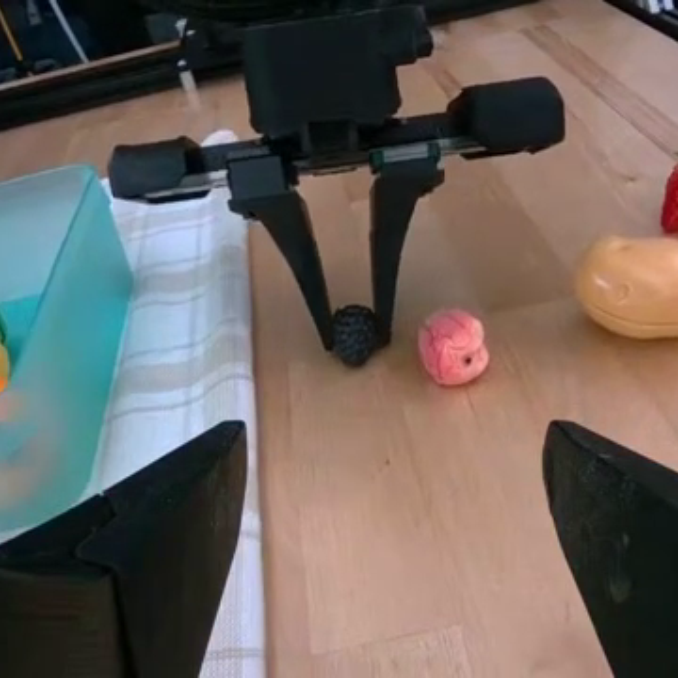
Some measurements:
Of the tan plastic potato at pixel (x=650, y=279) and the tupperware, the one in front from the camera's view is the tan plastic potato.
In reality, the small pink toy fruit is 26 mm wide.
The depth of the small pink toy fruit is 245 mm.
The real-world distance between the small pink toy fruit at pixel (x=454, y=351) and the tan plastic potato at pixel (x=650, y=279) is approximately 79 mm.
